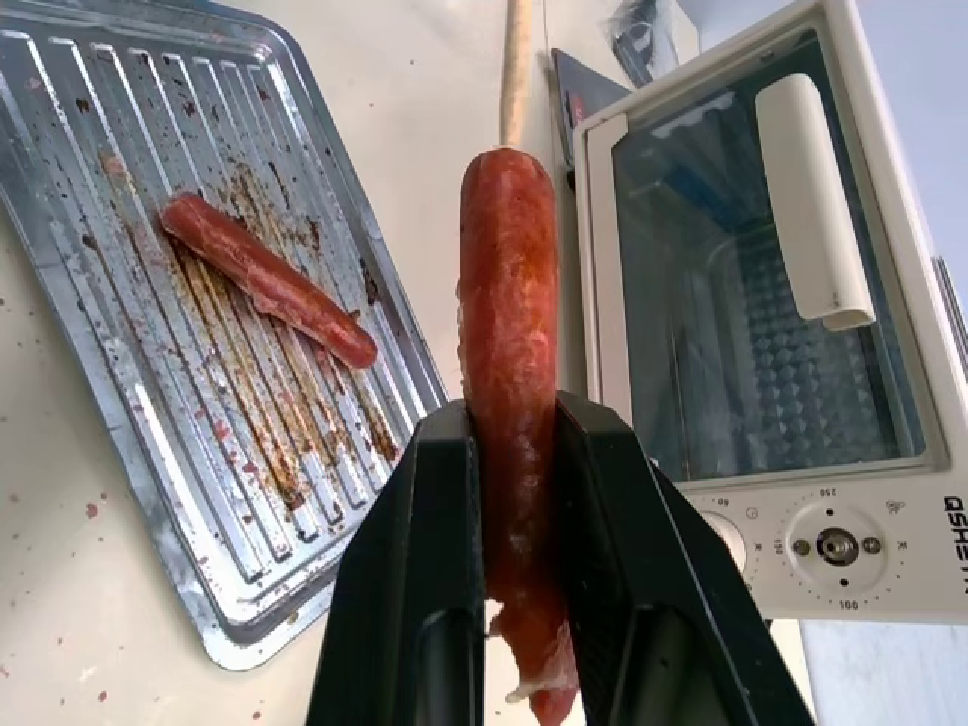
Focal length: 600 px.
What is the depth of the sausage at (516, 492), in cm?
9.2
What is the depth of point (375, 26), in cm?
31.3
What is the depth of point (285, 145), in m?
0.249
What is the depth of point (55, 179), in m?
0.180
